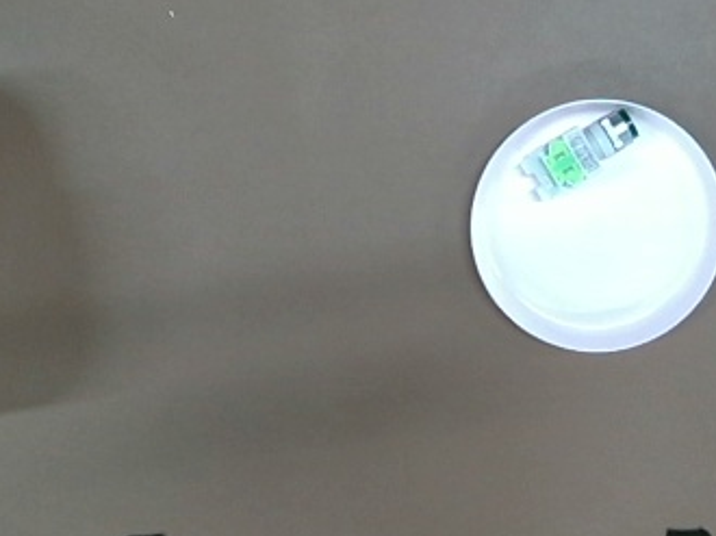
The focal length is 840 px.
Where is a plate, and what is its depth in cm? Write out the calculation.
Location: (602, 265)
Edge pixels: (598, 100), (598, 350)
Apparent span = 350 − 100 = 250 px
True span ≈ 18.2 cm
Depth = focal length × true span ÷ apparent span = 840 × 18.2 ÷ 250 = 61.2 cm
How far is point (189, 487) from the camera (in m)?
0.665
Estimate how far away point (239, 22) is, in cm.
61.7
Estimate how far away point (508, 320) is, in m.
0.638
